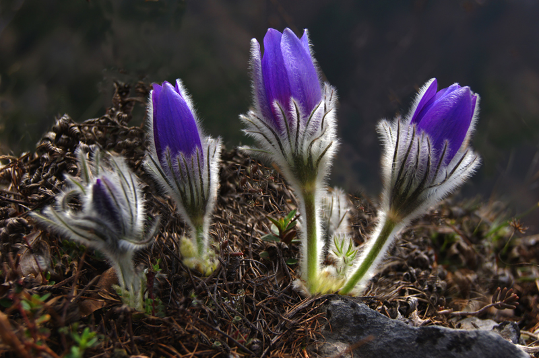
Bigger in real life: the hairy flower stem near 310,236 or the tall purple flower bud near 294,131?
tall purple flower bud
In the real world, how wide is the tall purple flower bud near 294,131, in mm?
33
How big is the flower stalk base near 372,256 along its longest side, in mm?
32
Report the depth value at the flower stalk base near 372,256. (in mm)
159
